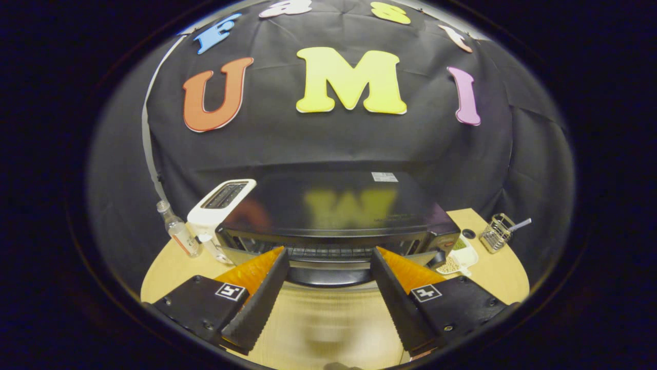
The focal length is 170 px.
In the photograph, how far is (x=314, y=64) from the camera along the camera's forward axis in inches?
14.84

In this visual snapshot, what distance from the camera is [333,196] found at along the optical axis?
248mm

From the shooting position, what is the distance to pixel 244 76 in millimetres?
361

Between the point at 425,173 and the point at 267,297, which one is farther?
the point at 425,173

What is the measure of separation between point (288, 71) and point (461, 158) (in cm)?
72.8

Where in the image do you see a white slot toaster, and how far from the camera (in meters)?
(221, 205), 0.278 meters

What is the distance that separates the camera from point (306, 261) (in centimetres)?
14.7

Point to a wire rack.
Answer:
(329,251)

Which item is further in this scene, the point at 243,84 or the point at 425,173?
the point at 425,173

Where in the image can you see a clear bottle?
(180,236)

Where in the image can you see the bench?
(329,318)

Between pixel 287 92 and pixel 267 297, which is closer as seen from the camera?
pixel 267 297

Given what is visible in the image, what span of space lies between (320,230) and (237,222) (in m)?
0.108

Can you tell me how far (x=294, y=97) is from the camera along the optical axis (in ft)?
1.388

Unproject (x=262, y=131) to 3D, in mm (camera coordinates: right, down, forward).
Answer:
(-219, -198, 453)

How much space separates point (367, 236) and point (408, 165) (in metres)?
0.431

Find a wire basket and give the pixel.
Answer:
(497,233)

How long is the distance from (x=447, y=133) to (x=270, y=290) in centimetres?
66.5

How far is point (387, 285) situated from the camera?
9.1cm

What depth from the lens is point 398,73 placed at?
389mm

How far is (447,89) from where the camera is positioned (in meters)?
0.384

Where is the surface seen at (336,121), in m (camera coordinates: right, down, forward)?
(0.011, -0.228, 0.460)
